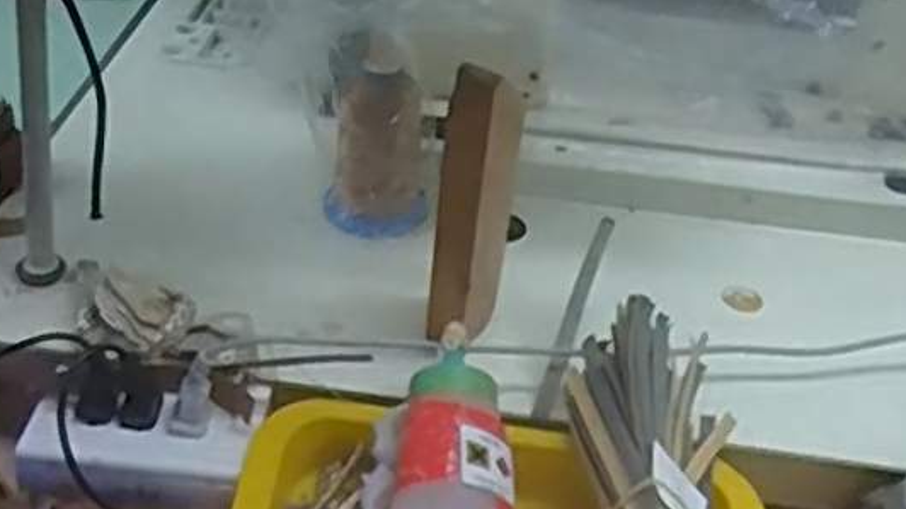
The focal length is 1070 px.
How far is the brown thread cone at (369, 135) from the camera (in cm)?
70.2
